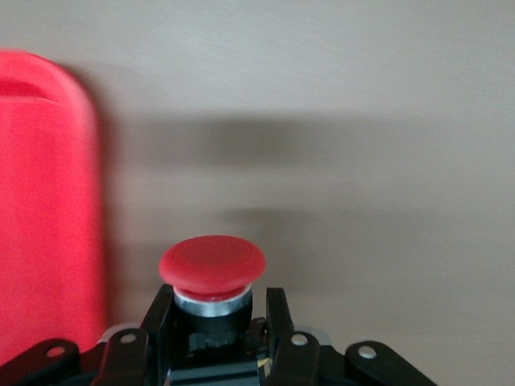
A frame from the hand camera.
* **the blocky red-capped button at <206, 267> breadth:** 39 millimetres
